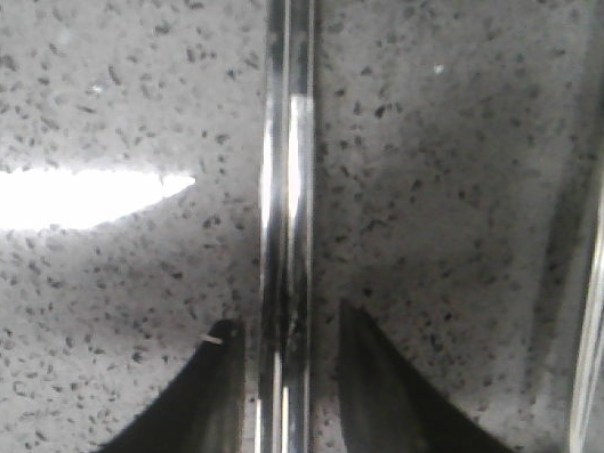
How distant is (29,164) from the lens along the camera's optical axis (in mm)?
117

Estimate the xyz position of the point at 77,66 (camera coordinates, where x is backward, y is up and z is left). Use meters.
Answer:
(-0.113, 0.033, 0.046)

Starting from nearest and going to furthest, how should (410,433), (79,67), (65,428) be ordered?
(410,433) → (79,67) → (65,428)

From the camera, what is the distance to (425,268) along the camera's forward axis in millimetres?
132

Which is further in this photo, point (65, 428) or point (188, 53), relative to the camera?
point (65, 428)

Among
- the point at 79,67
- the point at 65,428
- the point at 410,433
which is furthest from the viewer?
the point at 65,428

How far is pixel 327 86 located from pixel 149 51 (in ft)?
0.122

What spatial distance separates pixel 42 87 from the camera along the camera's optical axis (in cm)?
11.3

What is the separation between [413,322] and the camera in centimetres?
13.5

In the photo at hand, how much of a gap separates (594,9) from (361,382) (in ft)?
0.296

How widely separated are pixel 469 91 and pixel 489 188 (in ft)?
0.073

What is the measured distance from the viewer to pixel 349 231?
12.7cm

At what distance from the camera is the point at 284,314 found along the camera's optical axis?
131mm

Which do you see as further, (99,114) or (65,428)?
(65,428)

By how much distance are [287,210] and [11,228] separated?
0.060 meters

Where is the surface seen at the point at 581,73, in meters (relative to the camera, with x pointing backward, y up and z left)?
(-0.121, 0.033, -0.059)

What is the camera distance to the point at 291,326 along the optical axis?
0.132 m

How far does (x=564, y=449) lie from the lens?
148 mm

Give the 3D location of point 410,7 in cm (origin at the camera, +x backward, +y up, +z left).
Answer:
(-11.5, 4.5, -2.2)

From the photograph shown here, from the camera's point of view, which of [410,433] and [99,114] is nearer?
[410,433]

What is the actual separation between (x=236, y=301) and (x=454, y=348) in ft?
0.176

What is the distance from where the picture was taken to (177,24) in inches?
4.41
